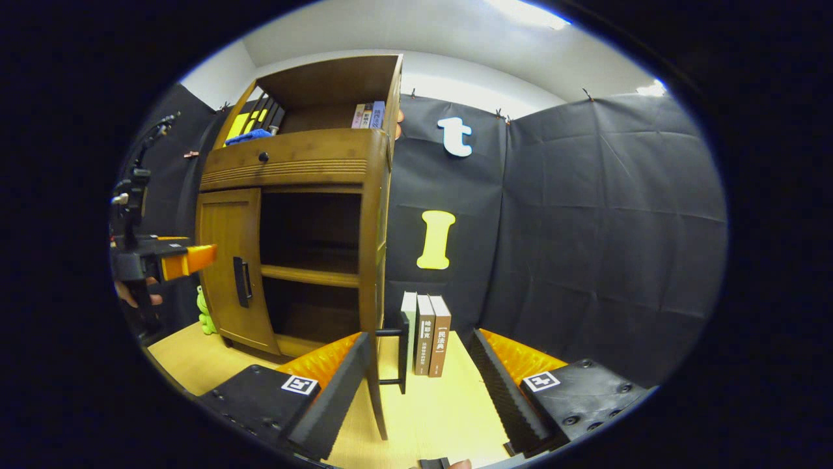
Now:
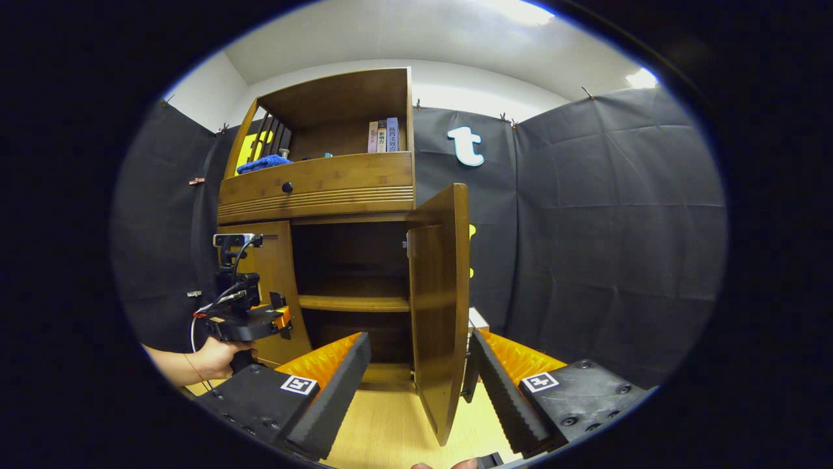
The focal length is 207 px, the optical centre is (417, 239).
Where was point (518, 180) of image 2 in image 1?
[505, 174]
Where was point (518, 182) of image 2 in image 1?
[505, 177]
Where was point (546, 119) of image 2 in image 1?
[541, 117]
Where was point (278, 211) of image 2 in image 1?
[252, 179]
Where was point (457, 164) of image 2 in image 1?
[444, 153]
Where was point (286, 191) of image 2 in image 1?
[262, 160]
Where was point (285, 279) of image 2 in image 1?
[250, 246]
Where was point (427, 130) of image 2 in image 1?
[418, 118]
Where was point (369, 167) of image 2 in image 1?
[341, 140]
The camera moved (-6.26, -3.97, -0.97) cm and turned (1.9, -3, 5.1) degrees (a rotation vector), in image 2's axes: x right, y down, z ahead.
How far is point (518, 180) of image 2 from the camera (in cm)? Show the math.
Match in image 1: (505, 174)
Lens distortion: too large to triangulate
Estimated depth: about 108.1 cm
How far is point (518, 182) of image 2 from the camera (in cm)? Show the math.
Match in image 1: (505, 177)
Lens distortion: too large to triangulate
Estimated depth: about 108.4 cm
